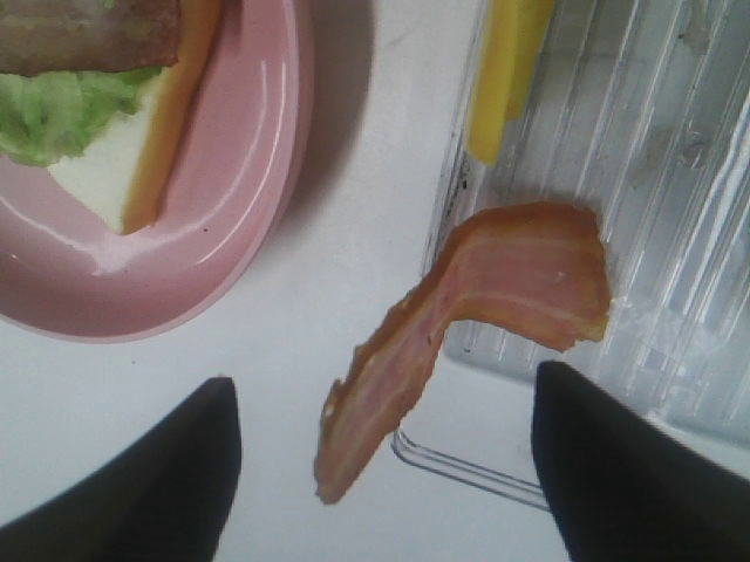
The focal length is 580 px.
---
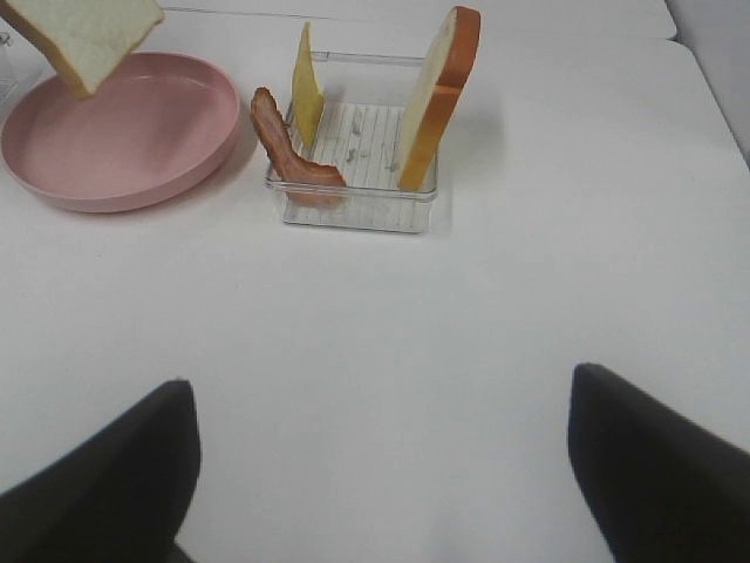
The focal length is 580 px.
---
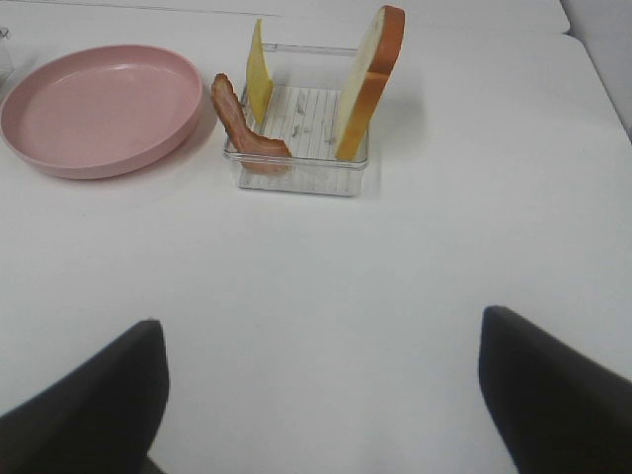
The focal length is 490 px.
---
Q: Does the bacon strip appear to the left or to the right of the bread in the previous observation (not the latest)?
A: Right.
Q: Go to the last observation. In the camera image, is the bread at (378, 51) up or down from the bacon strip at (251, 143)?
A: Up.
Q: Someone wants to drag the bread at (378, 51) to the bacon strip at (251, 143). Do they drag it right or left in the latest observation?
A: Left.
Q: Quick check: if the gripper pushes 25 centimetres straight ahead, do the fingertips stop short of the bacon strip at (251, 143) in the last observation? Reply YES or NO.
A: YES.
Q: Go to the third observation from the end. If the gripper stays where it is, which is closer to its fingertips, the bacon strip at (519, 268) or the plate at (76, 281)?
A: The bacon strip.
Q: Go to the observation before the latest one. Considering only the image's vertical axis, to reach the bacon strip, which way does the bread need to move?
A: Down.
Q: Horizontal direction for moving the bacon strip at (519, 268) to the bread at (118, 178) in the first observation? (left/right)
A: Left.
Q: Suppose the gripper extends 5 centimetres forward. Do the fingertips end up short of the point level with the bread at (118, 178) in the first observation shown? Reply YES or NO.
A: YES.
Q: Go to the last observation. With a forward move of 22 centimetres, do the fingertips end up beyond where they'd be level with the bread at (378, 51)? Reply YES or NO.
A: NO.
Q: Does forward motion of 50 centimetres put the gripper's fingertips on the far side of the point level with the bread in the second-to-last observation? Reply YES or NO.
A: YES.
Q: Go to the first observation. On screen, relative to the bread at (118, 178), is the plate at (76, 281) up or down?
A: Down.
